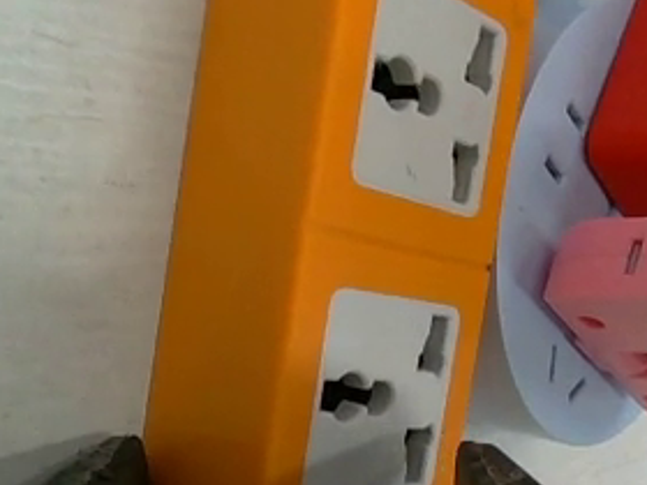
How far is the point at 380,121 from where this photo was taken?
5.54 inches

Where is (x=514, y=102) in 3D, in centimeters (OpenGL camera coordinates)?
(3.3, 2.4, -16.2)

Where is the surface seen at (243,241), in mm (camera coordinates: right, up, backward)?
(-12, 0, -140)

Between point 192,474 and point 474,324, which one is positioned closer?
point 192,474

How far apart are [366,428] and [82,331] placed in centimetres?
4.8

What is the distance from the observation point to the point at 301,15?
13.9 cm

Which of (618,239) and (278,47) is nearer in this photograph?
(278,47)

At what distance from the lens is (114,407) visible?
0.483ft

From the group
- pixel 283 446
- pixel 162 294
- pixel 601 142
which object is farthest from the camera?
pixel 601 142

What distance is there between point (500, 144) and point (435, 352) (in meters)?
0.038

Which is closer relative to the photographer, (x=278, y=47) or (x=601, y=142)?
(x=278, y=47)

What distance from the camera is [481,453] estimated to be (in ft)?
0.430

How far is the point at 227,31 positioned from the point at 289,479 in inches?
2.80

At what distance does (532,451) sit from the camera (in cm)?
24.1

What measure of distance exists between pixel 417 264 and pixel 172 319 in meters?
0.041

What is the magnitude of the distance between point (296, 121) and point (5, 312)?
0.051m

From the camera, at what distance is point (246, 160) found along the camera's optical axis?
5.60 inches

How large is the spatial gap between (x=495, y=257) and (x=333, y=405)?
1.95 inches

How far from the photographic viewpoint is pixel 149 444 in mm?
148

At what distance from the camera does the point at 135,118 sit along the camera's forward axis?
0.147 metres

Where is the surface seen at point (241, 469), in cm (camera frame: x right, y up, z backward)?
(-1.2, -3.4, -13.3)

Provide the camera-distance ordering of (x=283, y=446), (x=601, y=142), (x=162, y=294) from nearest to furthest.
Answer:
(x=283, y=446) < (x=162, y=294) < (x=601, y=142)

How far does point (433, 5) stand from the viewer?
14.7 centimetres
